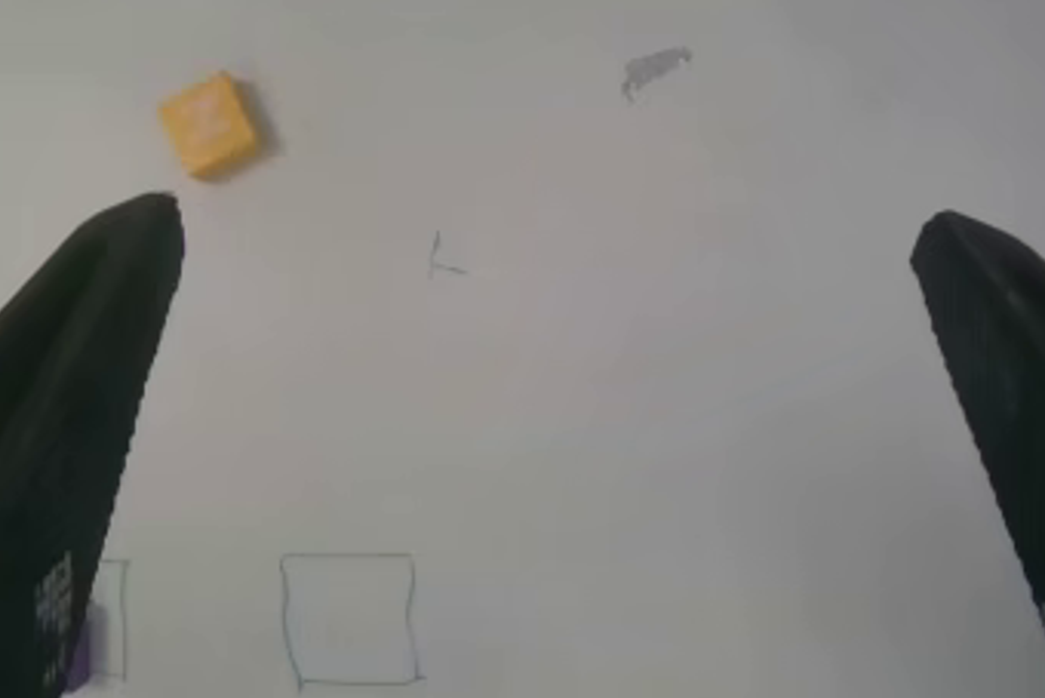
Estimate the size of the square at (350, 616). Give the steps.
Actual size ≈ 4.7 cm
Edge pixels: (349, 556), (353, 685)
Apparent size = √((353 − 349)² + (685 − 556)²) = 129 px
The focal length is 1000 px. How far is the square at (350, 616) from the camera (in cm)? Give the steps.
Depth = focal length × actual size / apparent size = 1000 × 4.7 / 129 = 36.4 cm
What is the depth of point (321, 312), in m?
0.38
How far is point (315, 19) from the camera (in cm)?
38.6
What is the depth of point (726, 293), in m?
0.37
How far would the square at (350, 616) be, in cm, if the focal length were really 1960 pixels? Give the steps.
Depth = focal length × actual size / apparent size = 1960 × 4.7 / 129 = 71.4 cm
